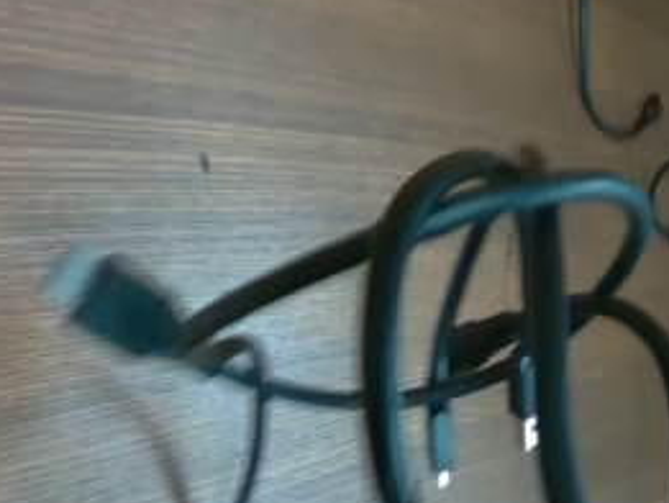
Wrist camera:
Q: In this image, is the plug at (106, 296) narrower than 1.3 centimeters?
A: no
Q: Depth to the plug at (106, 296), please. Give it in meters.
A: 0.290 meters
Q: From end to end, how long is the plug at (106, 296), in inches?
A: 2.1 inches
